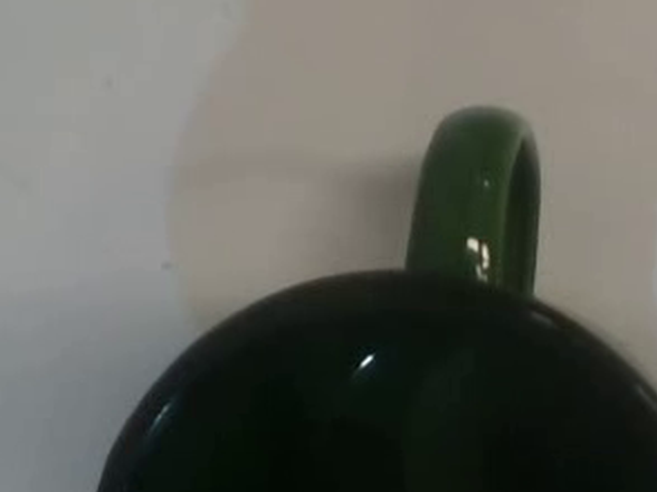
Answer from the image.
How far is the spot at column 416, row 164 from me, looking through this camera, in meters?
Depth: 0.247 meters.
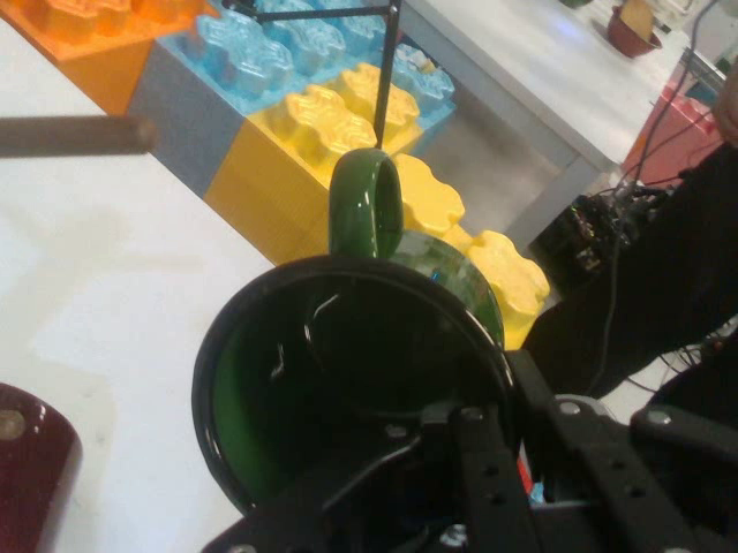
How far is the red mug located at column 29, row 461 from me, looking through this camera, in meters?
Depth: 0.278 meters.
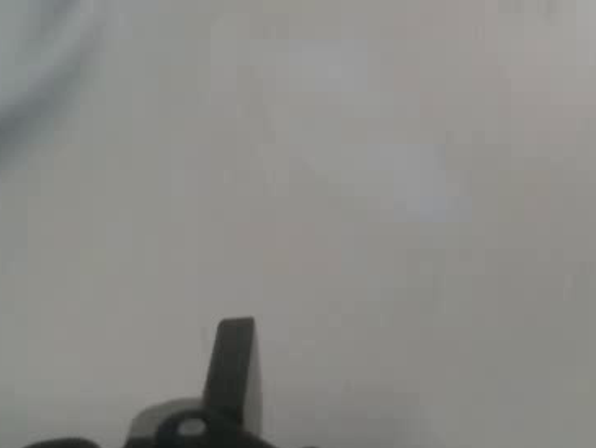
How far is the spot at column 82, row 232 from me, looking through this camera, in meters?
Depth: 0.346 meters.
